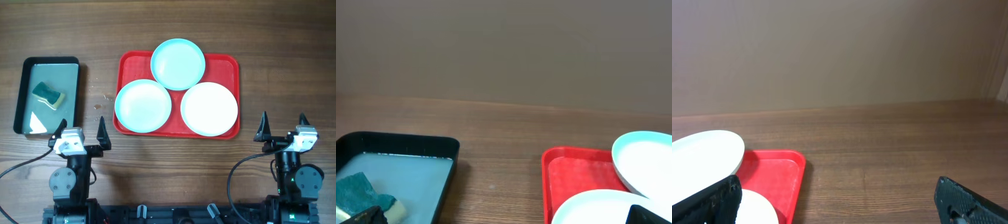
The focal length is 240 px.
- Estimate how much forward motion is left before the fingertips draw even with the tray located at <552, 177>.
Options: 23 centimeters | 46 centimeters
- 23 centimeters
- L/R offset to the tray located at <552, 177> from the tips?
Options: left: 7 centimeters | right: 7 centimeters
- right: 7 centimeters
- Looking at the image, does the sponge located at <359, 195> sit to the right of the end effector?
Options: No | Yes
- No
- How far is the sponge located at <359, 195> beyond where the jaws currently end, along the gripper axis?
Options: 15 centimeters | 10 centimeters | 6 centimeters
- 15 centimeters
